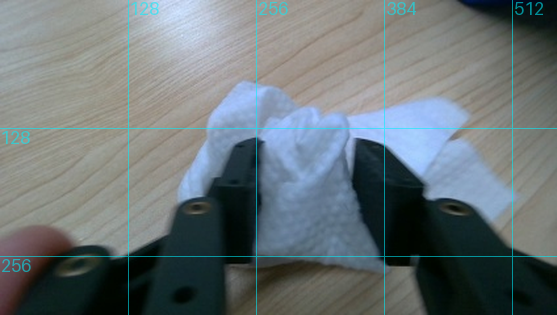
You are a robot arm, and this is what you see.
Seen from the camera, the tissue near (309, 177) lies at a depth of nine centimetres.
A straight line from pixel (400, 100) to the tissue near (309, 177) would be seven centimetres long.
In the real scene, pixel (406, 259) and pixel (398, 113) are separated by seven centimetres, point to point.
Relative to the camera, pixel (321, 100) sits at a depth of thirteen centimetres.
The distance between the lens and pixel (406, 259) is seven centimetres.
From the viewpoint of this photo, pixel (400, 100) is thirteen centimetres away.
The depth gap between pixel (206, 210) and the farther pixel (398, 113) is five centimetres.
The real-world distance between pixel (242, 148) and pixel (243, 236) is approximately three centimetres.
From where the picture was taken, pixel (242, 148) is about nine centimetres away.
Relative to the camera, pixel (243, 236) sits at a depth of seven centimetres.
